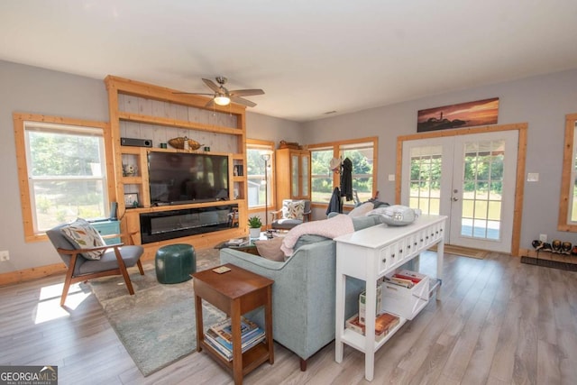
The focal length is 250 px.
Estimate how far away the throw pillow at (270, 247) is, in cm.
197.6
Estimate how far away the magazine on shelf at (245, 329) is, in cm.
179.8
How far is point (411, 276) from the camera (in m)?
2.167
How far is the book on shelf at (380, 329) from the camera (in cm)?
178.7
